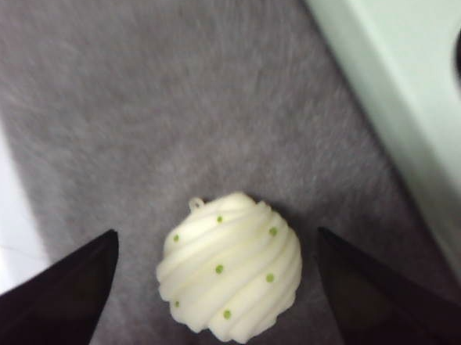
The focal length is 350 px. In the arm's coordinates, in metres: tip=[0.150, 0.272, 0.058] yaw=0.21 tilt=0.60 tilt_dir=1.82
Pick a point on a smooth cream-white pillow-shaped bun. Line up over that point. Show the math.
Smooth cream-white pillow-shaped bun: pixel (228, 272)
Spot straight below the gripper: (219, 240)
Gap right in the picture ≈ 0.004 m
Gap up in the picture ≈ -0.012 m
Picture right, in the arm's axes = (cos(yaw), sin(yaw)) = (cos(0.21), sin(0.21)) = (0.978, 0.208)
Picture up, in the arm's axes = (-sin(yaw), cos(yaw)) = (-0.208, 0.978)
Move = gap right × picture right + gap up × picture up = 0.004 × (0.978, 0.208) + (-0.012) × (-0.208, 0.978) = (0.006, -0.011) m
Target = tip + move = (0.150, 0.272) + (0.006, -0.011) = (0.156, 0.261) m
Length of the move = √(0.006² + (-0.011)²) = 0.013 m
Lined up before the move (within 0.02 m)? 0.013 < 0.02, so yes
